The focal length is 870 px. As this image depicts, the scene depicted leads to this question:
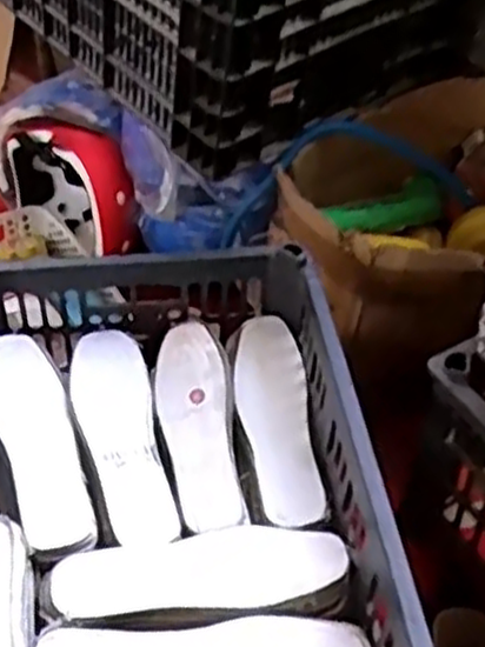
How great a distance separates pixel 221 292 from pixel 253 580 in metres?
0.296

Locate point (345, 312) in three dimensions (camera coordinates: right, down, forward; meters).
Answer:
(0.105, -0.012, 0.906)

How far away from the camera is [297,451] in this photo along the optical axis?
0.786m

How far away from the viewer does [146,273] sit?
2.754 feet

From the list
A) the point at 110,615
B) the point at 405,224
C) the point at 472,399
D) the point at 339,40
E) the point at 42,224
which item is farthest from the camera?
the point at 42,224

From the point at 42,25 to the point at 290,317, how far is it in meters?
0.493

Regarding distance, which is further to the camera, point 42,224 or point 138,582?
point 42,224

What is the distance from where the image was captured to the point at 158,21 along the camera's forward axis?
36.31 inches

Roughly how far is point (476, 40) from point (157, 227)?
1.580ft

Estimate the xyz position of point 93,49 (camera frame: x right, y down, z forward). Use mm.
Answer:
(-171, -315, 977)

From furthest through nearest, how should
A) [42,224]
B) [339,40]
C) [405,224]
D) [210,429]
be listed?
1. [42,224]
2. [405,224]
3. [339,40]
4. [210,429]

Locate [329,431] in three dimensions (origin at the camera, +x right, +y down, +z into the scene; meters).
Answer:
(0.073, 0.091, 0.760)

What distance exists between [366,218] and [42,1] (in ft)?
1.498

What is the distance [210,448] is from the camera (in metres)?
0.804

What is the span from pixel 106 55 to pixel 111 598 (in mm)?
575

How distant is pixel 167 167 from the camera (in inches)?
39.12

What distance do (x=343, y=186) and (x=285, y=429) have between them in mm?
329

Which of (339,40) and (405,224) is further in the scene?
(405,224)

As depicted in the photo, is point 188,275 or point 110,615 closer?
point 110,615

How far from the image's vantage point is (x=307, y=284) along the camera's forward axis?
0.811 meters

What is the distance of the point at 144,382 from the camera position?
832 millimetres

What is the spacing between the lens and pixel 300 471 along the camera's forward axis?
771 millimetres

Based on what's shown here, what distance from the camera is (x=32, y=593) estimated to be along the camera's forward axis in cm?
69.5
